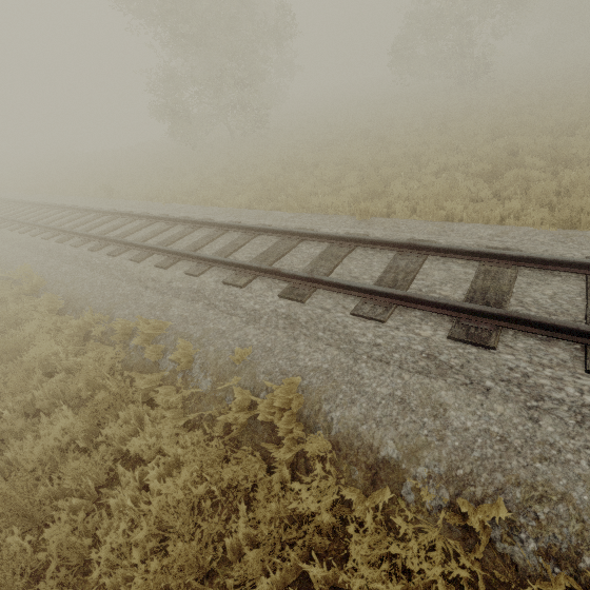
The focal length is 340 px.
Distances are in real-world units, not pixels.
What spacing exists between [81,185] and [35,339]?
16310 millimetres

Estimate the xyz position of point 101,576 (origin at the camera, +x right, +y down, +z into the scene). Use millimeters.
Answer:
(-1917, 2803, 3549)

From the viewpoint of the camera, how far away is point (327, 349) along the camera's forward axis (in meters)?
4.73

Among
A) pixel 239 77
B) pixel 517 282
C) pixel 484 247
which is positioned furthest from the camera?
pixel 239 77

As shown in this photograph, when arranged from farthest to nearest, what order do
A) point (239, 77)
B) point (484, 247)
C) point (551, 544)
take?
point (239, 77) → point (484, 247) → point (551, 544)

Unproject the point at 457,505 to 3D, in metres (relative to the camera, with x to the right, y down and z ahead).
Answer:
(1.49, 1.91, 3.07)

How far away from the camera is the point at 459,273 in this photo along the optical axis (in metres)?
5.30

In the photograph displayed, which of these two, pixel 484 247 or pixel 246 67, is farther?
pixel 246 67

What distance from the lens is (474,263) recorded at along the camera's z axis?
543cm

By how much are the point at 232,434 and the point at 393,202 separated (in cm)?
774

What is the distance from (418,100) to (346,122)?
230 inches

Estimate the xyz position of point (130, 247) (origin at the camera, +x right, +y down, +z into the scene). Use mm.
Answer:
(-4304, -1276, 9022)

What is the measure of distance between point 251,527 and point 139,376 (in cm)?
285

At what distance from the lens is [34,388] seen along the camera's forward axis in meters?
5.77

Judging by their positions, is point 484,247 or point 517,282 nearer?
point 517,282

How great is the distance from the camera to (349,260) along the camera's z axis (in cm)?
634

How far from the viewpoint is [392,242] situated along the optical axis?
6.16 meters

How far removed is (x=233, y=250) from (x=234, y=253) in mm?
82

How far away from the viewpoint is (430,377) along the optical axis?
157 inches

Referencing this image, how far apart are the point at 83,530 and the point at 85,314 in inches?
160

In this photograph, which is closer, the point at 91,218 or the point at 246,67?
the point at 91,218

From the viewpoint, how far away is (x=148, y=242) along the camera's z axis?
30.5 feet

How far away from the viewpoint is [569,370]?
11.5 ft
